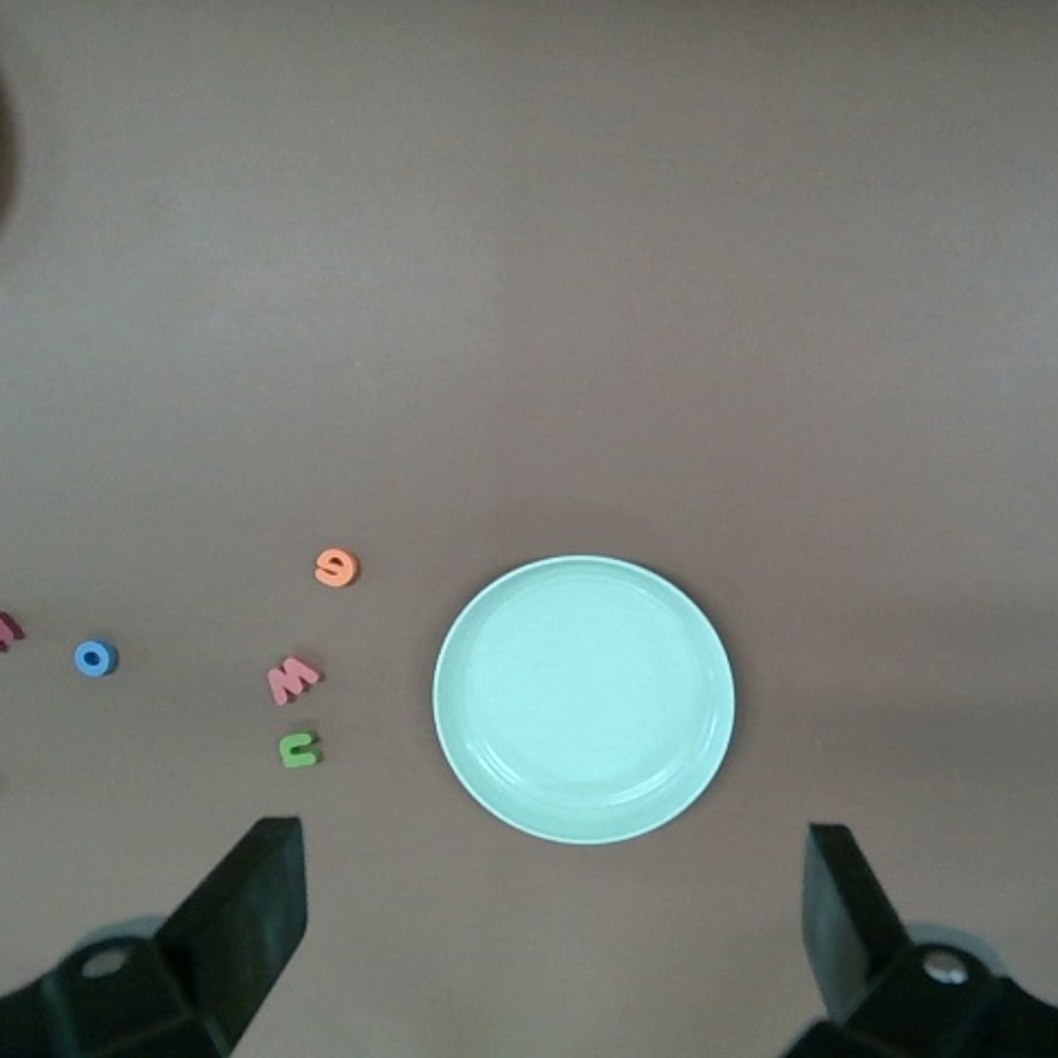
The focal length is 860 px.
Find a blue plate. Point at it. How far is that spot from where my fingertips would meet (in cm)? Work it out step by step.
Where the fingertips would meet: at (562, 843), depth ~ 16.4 cm
Blue plate: at (585, 688), depth ~ 57.8 cm
Forward = object depth - fingertip depth = 57.8 - 16.4 = 41.4 cm
Right of the fingertips ~ -1.2 cm
Down from the fingertips ~ 4.6 cm
Total distance = sqrt(forward**2 + right**2 + down**2) = sqrt(41.4**2 + (-1.2)**2 + 4.6**2) = 41.7 cm
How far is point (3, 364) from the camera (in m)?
0.57
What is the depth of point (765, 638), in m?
0.57
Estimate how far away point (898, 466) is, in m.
0.55
